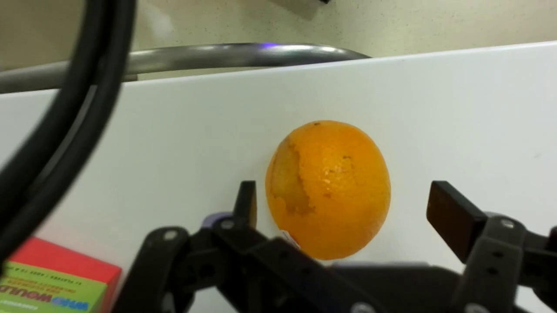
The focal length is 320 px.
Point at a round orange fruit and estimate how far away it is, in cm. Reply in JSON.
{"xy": [328, 189], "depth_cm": 17.9}
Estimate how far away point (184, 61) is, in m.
0.328
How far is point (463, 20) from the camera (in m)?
1.073
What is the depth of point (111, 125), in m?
0.262
